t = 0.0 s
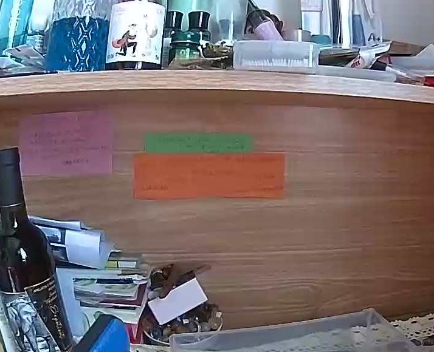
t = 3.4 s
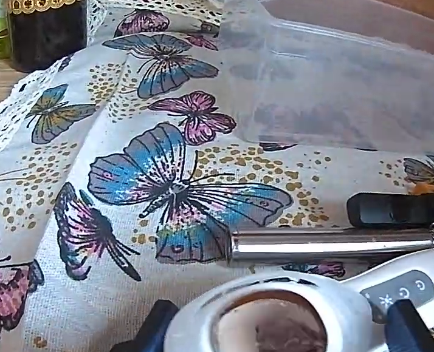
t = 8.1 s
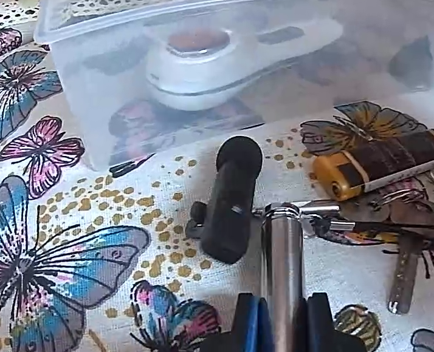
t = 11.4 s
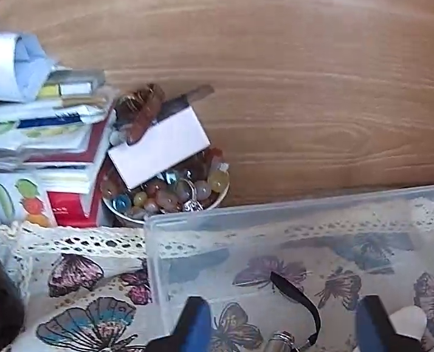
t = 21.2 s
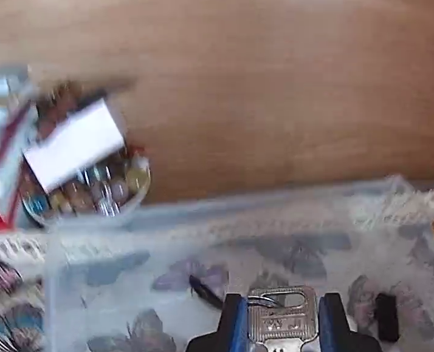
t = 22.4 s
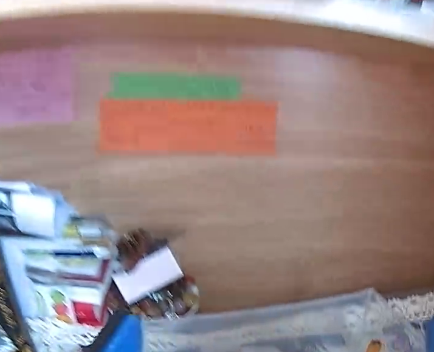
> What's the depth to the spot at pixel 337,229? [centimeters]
About 47.9 centimetres.
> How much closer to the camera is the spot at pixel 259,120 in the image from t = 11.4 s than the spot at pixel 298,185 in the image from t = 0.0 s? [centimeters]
16.2 centimetres.
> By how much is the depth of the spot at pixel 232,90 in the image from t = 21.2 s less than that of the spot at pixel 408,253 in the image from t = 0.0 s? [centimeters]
20.3 centimetres.
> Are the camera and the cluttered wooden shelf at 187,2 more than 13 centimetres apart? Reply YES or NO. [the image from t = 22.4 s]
YES.
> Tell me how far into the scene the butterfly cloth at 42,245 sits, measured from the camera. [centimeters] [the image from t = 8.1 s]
About 14.4 centimetres.
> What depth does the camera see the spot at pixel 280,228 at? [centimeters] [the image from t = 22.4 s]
About 47.1 centimetres.
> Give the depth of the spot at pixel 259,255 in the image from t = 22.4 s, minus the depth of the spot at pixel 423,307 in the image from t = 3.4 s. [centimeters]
36.1 centimetres.
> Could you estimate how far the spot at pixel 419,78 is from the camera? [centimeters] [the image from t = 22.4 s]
About 43.1 centimetres.
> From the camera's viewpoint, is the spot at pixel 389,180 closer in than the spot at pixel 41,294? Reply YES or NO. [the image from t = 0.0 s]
NO.
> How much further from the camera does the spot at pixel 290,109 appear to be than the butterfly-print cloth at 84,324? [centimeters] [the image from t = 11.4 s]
About 12.0 centimetres.
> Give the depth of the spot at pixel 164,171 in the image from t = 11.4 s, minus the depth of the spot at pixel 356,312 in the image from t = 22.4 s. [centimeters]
-10.5 centimetres.
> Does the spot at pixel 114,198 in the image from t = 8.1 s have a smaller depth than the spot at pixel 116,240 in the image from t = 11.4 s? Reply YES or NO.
YES.
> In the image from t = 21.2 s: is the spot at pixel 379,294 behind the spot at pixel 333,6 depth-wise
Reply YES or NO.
NO.
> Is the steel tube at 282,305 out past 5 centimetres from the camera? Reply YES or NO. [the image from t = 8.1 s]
YES.
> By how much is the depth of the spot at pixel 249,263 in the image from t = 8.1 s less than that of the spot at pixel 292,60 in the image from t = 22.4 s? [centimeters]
27.9 centimetres.
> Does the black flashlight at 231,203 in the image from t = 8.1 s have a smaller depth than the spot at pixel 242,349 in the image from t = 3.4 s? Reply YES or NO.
NO.
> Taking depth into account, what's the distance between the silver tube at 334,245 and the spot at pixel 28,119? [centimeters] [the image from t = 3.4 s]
About 18.6 centimetres.
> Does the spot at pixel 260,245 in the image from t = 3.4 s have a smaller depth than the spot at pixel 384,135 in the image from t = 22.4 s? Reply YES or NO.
YES.
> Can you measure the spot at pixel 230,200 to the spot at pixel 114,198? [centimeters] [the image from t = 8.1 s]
About 5.5 centimetres.
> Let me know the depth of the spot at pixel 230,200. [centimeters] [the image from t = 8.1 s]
About 13.1 centimetres.
